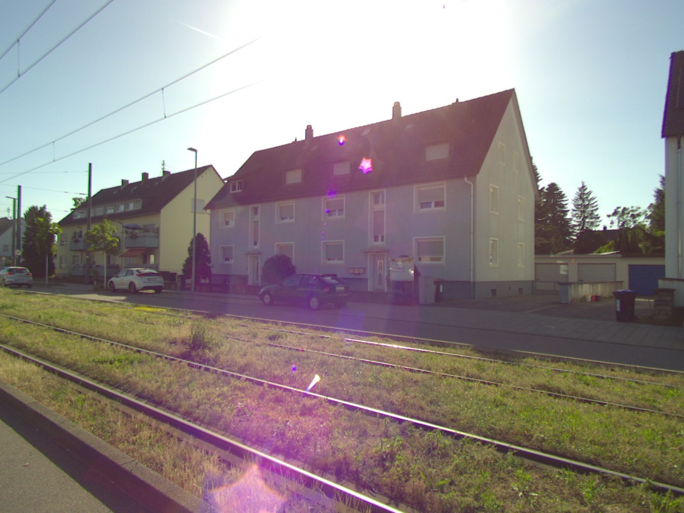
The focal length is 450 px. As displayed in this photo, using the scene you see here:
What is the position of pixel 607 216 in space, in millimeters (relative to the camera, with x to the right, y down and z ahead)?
(40241, -5954, 71818)

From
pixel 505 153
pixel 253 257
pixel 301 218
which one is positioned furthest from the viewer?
pixel 253 257

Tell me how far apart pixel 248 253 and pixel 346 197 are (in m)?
9.46

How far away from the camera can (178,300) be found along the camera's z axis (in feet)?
70.5

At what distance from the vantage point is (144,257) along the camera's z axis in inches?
1717

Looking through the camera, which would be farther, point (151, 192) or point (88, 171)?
point (151, 192)

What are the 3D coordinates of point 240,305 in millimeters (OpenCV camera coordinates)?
(-4353, 2024, 19196)

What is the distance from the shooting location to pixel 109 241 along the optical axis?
29011 millimetres

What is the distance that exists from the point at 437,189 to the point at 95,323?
60.8ft

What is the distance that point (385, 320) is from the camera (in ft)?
48.0

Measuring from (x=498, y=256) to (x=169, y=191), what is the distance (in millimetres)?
33479

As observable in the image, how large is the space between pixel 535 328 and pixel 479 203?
11.7m

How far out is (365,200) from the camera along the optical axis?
27.1 metres

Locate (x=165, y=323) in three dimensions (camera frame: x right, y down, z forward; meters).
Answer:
(-4.44, 1.64, 11.21)

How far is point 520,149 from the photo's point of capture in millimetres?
28739

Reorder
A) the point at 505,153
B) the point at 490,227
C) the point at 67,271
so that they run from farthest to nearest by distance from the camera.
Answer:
1. the point at 67,271
2. the point at 505,153
3. the point at 490,227

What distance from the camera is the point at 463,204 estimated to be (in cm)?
2339

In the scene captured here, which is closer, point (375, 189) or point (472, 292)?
point (472, 292)

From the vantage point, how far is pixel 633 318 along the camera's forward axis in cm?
1390

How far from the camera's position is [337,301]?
661 inches

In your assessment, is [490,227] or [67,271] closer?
[490,227]

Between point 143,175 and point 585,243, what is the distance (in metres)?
70.9

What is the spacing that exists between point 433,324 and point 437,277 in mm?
10867
